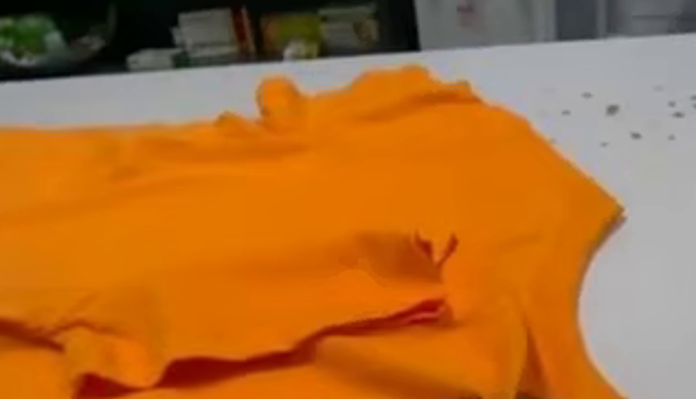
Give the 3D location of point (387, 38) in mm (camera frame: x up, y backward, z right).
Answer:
(376, -1714, 100)

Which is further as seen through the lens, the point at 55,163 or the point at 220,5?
the point at 220,5

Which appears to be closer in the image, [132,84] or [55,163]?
[55,163]

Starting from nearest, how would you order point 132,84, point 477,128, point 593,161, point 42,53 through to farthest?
1. point 593,161
2. point 477,128
3. point 132,84
4. point 42,53

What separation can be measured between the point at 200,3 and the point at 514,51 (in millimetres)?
1633

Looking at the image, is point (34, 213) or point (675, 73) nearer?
point (34, 213)

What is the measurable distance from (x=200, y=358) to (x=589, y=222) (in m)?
0.176

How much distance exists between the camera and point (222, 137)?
0.491 metres

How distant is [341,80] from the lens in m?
0.579

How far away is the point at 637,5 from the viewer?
70.17 inches

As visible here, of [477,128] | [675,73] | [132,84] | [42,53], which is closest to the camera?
[477,128]

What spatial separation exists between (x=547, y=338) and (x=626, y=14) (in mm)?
1753

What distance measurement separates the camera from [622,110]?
439 millimetres

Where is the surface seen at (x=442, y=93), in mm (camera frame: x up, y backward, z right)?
(72, -489, 66)

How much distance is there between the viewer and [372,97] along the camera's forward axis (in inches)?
20.02

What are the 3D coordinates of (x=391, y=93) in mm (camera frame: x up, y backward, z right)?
(74, -509, 33)

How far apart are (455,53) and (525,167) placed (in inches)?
9.52

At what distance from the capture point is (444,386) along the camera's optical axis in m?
0.249

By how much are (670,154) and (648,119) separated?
52 mm

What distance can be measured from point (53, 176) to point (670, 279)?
376mm

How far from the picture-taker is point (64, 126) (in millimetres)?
582

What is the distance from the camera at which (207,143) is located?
48.3cm

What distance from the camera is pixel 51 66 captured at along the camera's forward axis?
1963mm
